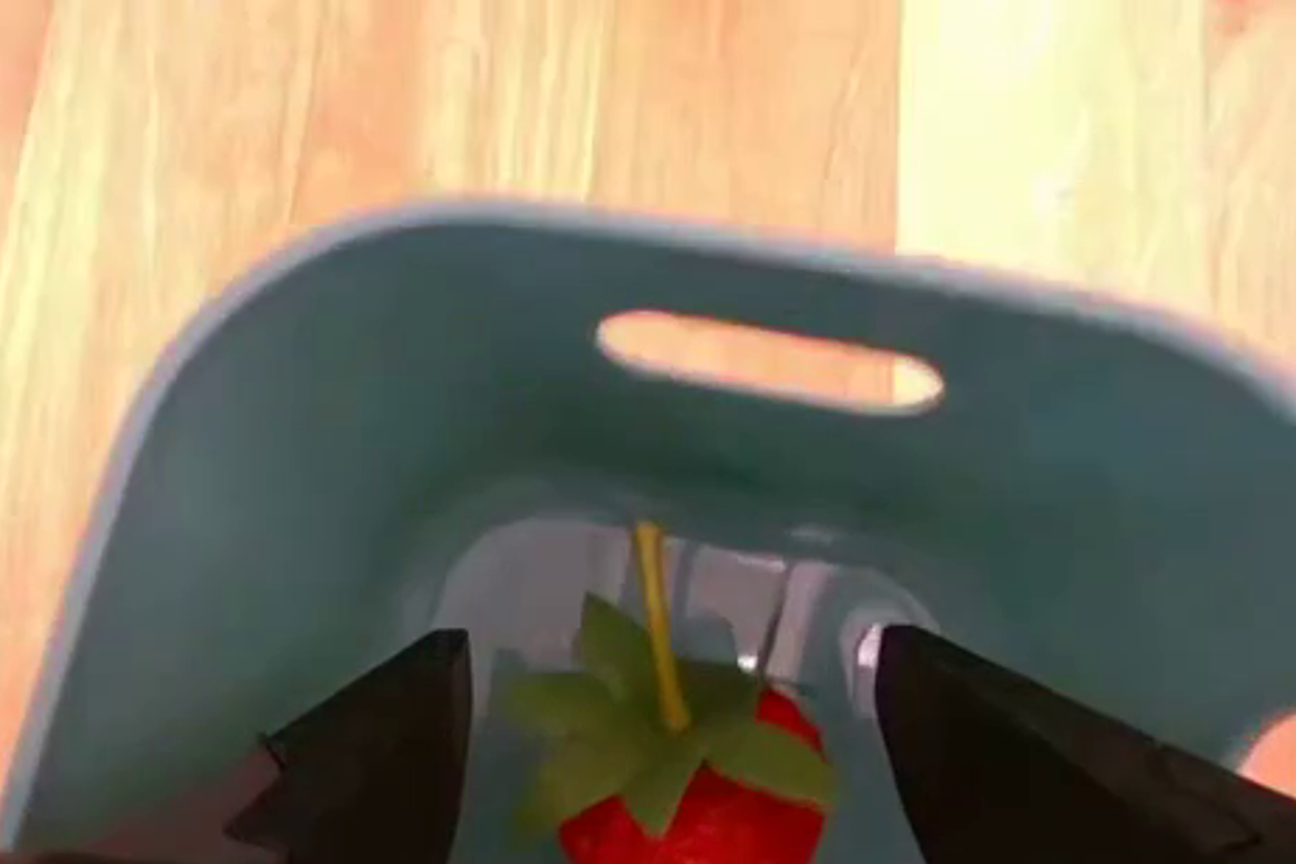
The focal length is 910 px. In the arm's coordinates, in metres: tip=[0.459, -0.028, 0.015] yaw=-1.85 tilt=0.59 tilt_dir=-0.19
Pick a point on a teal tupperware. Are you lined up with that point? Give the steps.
Teal tupperware: at (396, 453)
Spot straight below the gripper: (671, 665)
Offset right in the image ~ -0.034 m
Offset up in the image ~ 0.025 m
Image right, in the arm's axes = (cos(yaw), sin(yaw)) = (cos(-1.85), sin(-1.85)) = (-0.276, -0.961)
Image up, in the arm's axes = (-sin(yaw), cos(yaw)) = (0.961, -0.276)
Move = offset right * image right + offset up * image up = -0.034 * (-0.276, -0.961) + 0.025 * (0.961, -0.276) = (0.033, 0.026) m
Target = tip + move = (0.459, -0.028) + (0.033, 0.026) = (0.492, -0.002) m
Distance to move = sqrt(0.033**2 + 0.026**2) = 0.042 m
Lined up (within 0.02 m)? 0.042 >= 0.02, so no
